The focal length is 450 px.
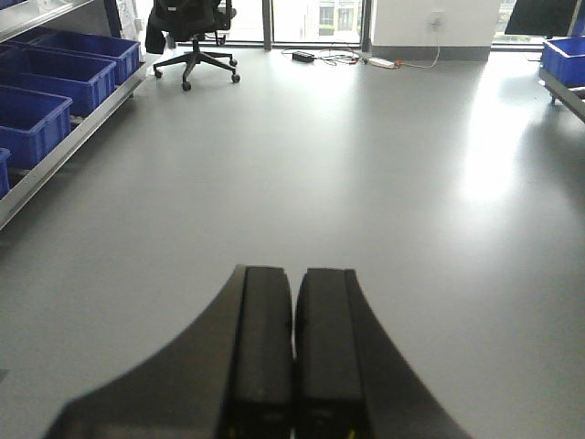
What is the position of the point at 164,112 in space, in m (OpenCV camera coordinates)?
(-0.698, -0.529, 2.746)

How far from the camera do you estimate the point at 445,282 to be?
147.8 centimetres

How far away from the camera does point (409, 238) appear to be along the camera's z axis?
1.671 m

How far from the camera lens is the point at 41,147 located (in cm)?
180.4

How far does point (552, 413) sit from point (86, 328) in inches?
49.55

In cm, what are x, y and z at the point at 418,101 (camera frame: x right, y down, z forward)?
(83.0, -59.9, 276.7)

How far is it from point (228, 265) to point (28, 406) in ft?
2.212

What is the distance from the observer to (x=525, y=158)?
2140 millimetres

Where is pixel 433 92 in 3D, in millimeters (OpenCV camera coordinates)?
(960, -680, 2877)

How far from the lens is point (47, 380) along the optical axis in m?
1.215

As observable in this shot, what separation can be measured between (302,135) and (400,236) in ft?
3.099

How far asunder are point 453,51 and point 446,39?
0.106m

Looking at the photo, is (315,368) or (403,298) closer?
(315,368)

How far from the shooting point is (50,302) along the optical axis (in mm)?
1456

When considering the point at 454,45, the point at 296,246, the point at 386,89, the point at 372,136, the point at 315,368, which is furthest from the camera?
the point at 454,45

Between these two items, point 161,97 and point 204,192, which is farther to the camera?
point 161,97

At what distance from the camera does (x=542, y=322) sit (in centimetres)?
133.0

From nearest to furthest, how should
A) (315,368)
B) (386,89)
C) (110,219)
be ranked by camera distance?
(315,368) → (110,219) → (386,89)

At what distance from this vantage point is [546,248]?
1606mm

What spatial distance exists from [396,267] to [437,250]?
183 millimetres

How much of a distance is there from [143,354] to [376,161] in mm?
1367

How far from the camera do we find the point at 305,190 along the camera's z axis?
1.964m
